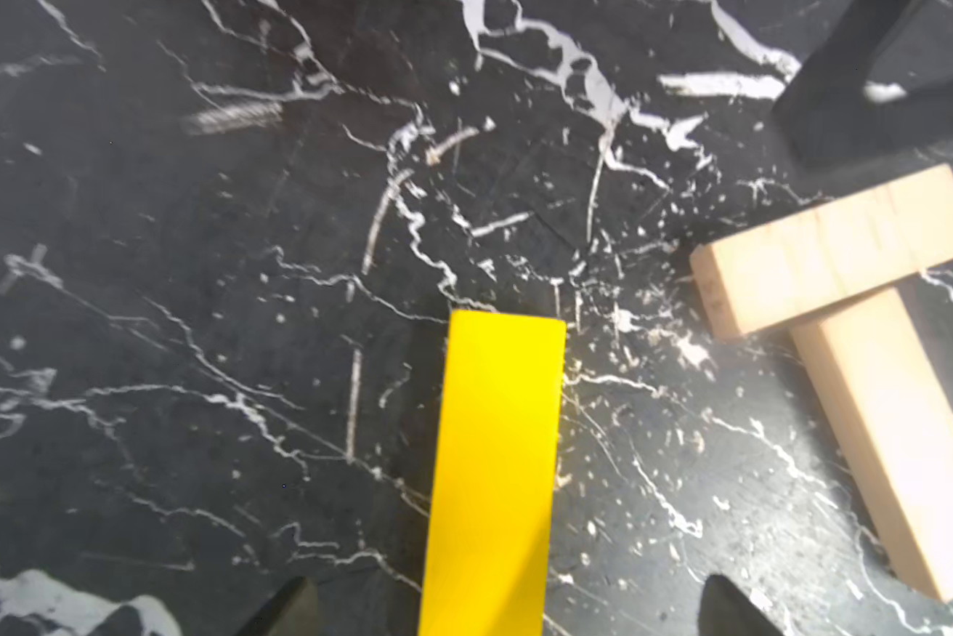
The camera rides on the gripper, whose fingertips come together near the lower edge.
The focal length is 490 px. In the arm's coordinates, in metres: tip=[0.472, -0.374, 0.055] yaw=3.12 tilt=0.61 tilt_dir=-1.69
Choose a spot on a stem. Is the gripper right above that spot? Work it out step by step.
Stem: at (903, 437)
Spot straight below the gripper: (513, 599)
Gap right in the image ≈ 0.105 m
Gap up in the image ≈ 0.026 m
Image right, in the arm's axes = (cos(yaw), sin(yaw)) = (cos(3.12), sin(3.12)) = (-1.000, 0.022)
Image up, in the arm's axes = (-sin(yaw), cos(yaw)) = (-0.022, -1.000)
Move = gap right × image right + gap up × image up = 0.105 × (-1.000, 0.022) + 0.026 × (-0.022, -1.000) = (-0.106, -0.024) m
Target = tip + move = (0.472, -0.374) + (-0.106, -0.024) = (0.366, -0.398) m
Distance to move = √((-0.106)² + (-0.024)²) = 0.109 m
Lined up (within 0.02 m)? 0.109 ≥ 0.02, so no
